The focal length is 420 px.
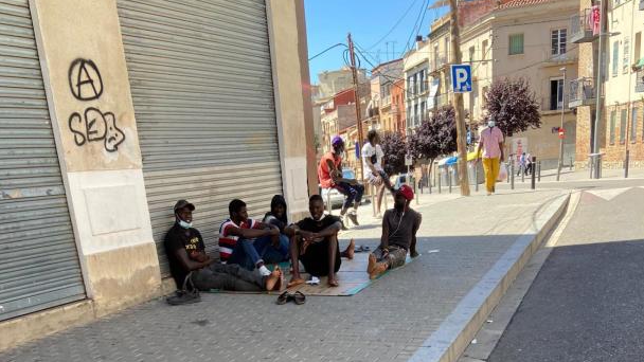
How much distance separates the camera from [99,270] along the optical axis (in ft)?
14.1

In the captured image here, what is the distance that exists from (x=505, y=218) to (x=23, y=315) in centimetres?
754

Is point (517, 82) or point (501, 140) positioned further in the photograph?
point (517, 82)

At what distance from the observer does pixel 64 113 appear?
4.09 m

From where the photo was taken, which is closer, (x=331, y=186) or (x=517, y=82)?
(x=331, y=186)

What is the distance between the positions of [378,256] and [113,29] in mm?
3978

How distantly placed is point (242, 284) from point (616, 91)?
28.0m

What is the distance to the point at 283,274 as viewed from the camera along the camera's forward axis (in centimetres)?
543

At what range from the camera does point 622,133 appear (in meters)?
24.5

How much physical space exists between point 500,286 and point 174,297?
3505mm

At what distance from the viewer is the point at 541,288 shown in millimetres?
4597

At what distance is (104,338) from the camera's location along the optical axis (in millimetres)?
3708

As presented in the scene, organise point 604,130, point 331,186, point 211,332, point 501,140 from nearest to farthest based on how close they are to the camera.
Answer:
point 211,332, point 331,186, point 501,140, point 604,130

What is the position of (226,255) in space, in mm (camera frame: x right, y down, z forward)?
(-1193, 929, 5256)

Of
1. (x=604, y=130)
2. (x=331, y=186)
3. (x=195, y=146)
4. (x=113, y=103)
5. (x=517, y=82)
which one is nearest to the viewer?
(x=113, y=103)

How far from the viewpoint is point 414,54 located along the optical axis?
167ft

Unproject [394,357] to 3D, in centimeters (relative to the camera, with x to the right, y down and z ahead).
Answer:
(51, 123, 296)

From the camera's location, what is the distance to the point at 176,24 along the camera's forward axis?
5211 mm

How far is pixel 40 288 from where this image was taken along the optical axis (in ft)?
12.9

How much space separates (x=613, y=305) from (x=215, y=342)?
357 cm

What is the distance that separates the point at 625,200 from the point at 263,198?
817cm

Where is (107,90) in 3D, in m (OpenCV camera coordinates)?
(-2.25, -0.95, 4.43)

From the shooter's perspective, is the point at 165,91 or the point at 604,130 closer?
the point at 165,91
